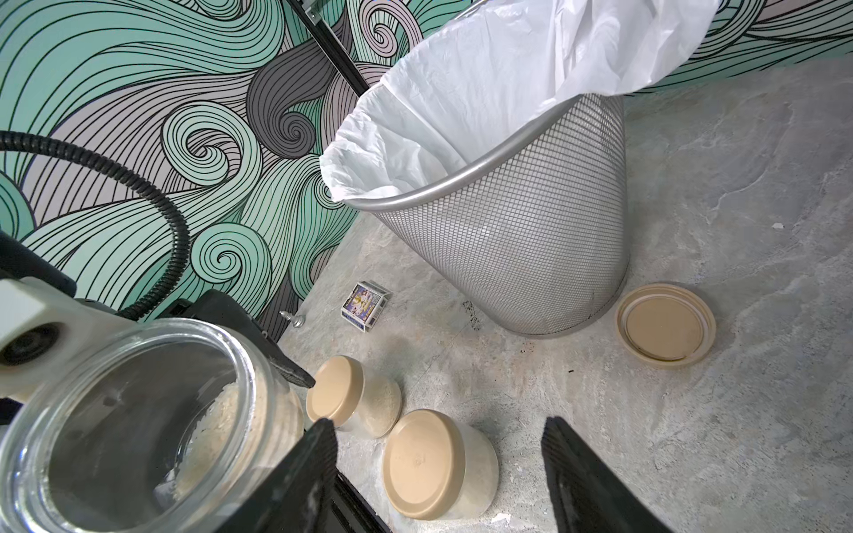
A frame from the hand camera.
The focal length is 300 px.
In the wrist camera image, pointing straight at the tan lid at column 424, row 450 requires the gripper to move down.
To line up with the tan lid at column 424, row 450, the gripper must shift left.
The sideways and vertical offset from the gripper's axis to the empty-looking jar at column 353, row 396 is 0.10 metres left and 0.22 metres down.
